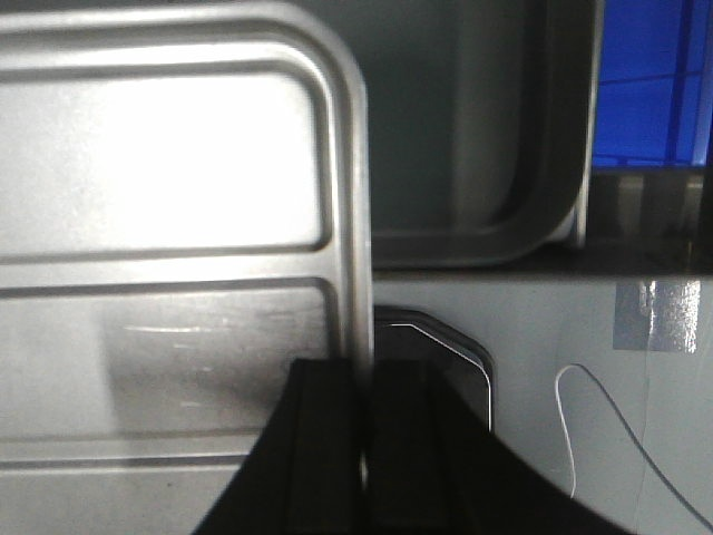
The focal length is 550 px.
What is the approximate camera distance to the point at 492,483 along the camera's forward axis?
0.074 m

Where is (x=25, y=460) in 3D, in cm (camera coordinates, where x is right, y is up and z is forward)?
(-8.3, -5.3, 13.8)

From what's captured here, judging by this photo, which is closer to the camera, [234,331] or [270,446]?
[270,446]

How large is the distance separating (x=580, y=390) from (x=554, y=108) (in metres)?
0.807

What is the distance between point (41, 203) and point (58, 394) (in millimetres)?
47

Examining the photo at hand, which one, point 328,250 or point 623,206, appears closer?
point 328,250

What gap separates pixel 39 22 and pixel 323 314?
3.21 inches

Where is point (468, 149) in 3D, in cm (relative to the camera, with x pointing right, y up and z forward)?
(4.3, 3.8, 21.3)

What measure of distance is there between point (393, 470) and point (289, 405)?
24mm

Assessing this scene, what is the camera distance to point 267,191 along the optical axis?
0.120 metres

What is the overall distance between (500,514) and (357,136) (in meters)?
0.074

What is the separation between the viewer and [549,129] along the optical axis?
19.8cm

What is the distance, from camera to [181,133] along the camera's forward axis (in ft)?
0.385

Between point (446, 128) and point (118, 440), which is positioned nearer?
point (118, 440)

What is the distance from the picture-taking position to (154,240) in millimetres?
124

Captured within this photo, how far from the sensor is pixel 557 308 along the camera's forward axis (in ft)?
2.909

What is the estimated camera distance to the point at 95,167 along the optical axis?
0.120 metres

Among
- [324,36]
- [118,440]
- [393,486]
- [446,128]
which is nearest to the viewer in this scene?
[393,486]

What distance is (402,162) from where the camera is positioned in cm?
21.5

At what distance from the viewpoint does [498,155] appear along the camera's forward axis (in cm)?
21.2

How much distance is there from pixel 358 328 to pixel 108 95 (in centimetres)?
7.2

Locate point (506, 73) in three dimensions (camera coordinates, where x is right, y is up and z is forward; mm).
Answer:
(56, 66, 207)

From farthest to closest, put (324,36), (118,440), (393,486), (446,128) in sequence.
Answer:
(446,128) → (118,440) → (324,36) → (393,486)
